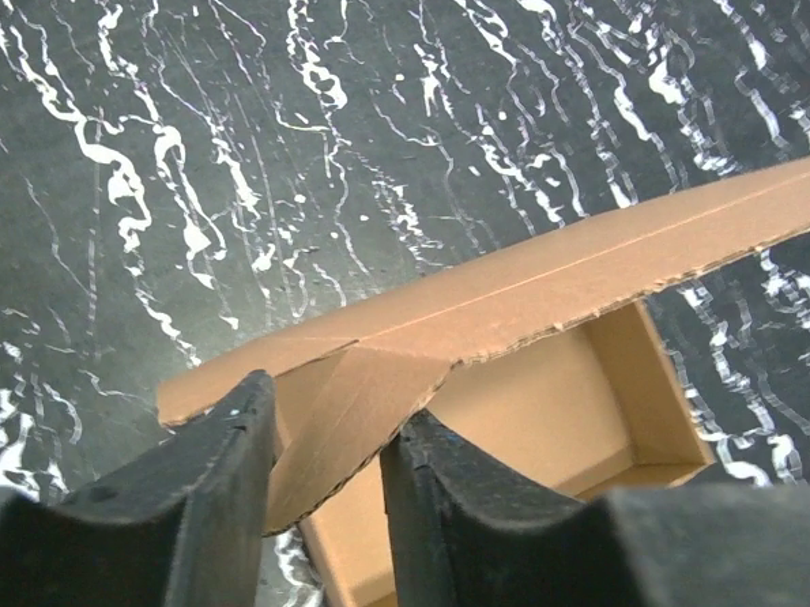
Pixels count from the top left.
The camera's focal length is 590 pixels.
To reach the box located at (509, 379), the hand has to go right.
In the pointing direction, the distance still to close between the jaws and the box located at (509, 379) is 15.5 cm.
